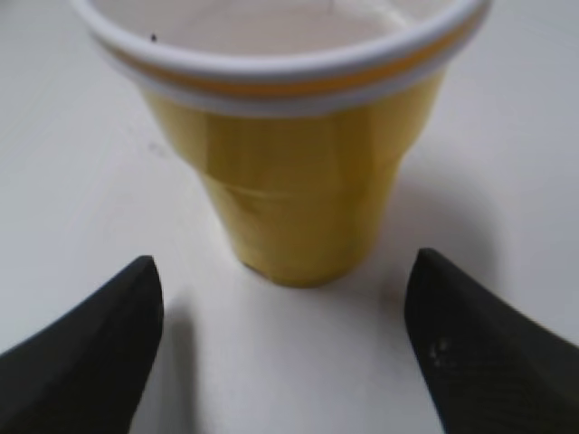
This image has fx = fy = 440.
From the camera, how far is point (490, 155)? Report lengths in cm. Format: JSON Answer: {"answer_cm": 13.9}
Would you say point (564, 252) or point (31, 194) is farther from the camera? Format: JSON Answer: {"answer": "point (31, 194)"}
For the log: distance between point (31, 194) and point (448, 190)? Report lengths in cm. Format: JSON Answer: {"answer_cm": 13.1}
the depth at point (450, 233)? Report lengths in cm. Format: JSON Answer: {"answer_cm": 12.5}
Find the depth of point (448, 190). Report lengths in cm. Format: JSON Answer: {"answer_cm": 13.3}
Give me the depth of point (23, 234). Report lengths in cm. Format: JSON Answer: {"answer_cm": 13.6}
